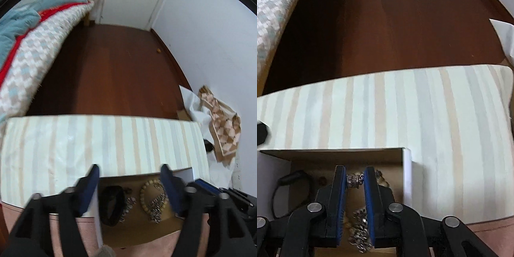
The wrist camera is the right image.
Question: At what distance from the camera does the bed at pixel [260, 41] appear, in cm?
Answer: ~40.6 cm

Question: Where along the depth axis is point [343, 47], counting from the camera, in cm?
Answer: ~91.9 cm

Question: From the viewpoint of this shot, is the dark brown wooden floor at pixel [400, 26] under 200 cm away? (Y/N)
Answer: Y

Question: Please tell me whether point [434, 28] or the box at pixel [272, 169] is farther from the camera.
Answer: point [434, 28]

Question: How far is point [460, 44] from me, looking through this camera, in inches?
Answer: ~31.2 in

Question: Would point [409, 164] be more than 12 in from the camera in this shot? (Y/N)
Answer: N

